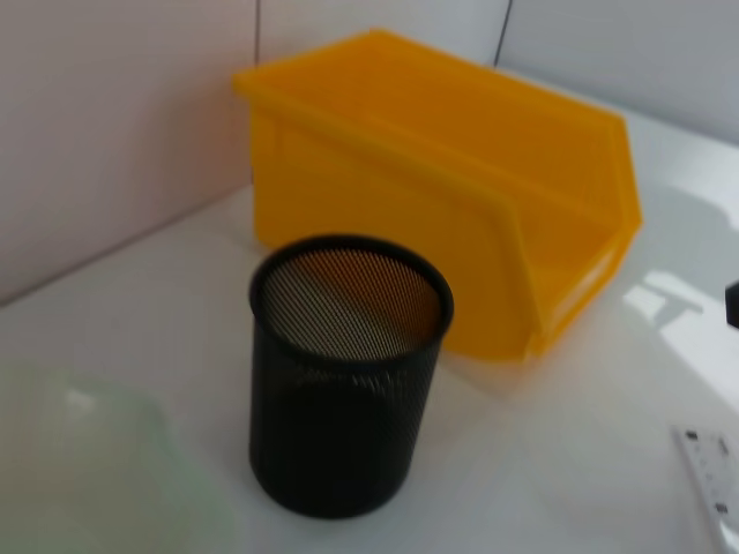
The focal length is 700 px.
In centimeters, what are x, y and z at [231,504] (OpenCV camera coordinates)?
(-6.2, 10.7, 33.6)

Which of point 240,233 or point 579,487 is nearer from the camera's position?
point 579,487

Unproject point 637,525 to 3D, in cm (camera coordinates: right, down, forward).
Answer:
(13.9, 12.4, 35.7)

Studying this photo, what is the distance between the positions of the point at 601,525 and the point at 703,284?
10.82 inches

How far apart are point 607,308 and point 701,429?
113 mm

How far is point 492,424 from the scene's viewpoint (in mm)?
397

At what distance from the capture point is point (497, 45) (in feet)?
2.72

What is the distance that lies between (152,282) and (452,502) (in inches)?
9.27

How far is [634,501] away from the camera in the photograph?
1.209 ft

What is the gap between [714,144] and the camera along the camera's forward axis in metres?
0.78

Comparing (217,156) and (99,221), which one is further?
(217,156)

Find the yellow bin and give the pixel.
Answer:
(462,186)

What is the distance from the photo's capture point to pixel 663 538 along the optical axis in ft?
1.16

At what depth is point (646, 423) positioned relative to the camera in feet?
1.37

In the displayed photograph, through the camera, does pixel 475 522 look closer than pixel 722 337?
Yes

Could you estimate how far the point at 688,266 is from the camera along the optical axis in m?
0.57

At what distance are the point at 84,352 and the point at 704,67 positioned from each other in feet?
2.18

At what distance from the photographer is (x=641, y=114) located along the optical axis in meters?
0.79
